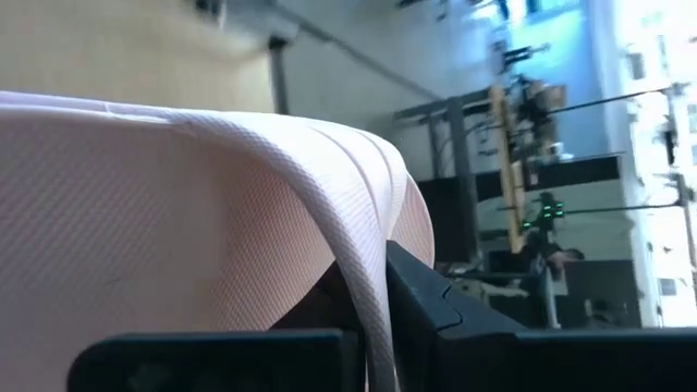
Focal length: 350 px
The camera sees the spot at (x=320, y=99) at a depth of 2264 millimeters.
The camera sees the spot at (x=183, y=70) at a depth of 395 millimeters.
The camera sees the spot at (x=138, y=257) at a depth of 127 millimeters.
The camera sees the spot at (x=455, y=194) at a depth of 2618 millimeters.
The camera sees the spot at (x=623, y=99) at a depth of 3719 millimeters.
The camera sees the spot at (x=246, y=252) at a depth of 137 millimeters.
